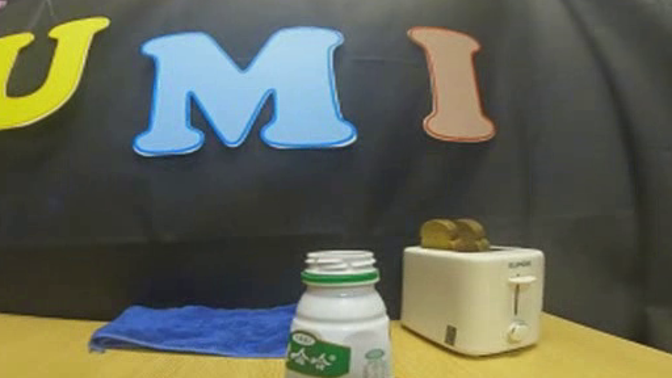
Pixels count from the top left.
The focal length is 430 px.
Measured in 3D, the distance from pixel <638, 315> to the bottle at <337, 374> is 87.7 cm.
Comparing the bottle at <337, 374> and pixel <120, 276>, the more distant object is pixel <120, 276>.
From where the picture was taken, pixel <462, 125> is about 74.2 cm away.
